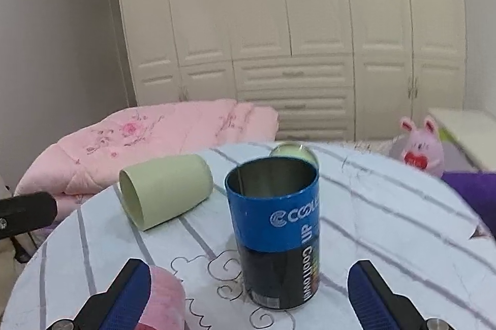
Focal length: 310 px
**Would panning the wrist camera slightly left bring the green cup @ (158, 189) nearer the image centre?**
Yes.

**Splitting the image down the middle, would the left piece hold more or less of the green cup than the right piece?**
More.

